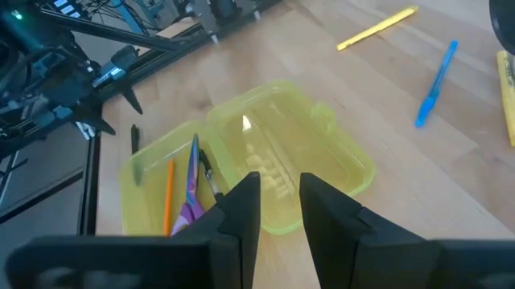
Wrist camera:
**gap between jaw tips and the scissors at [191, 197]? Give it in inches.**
The gap is 9.7 inches.

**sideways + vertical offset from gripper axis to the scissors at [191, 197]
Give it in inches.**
The gripper should go 3.7 inches left and 4.9 inches down.

